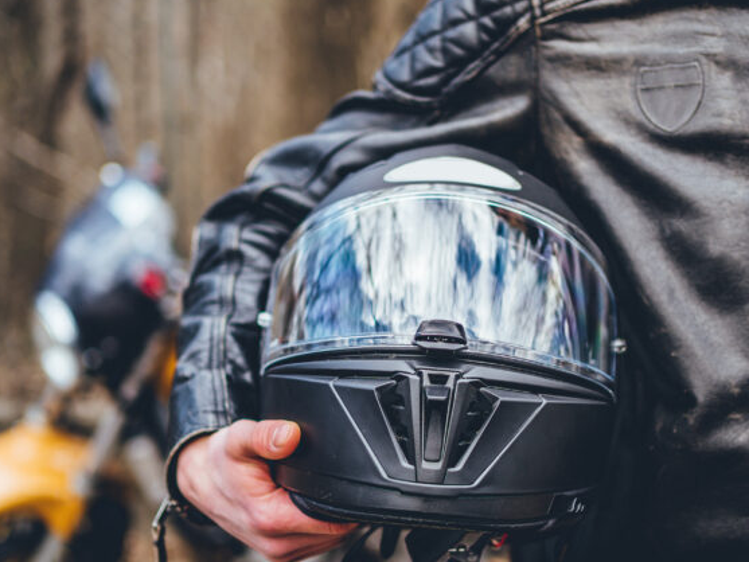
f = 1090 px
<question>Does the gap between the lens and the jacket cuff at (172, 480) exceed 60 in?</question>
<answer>no</answer>
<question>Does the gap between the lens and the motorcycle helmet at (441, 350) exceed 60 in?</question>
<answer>no</answer>
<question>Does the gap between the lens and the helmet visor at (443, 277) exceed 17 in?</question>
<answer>yes</answer>
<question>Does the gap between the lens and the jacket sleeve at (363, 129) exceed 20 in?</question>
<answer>yes</answer>
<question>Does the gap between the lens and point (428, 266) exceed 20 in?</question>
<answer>yes</answer>
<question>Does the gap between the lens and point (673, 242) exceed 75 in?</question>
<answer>no</answer>
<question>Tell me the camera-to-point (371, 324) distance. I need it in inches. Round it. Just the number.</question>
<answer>30</answer>
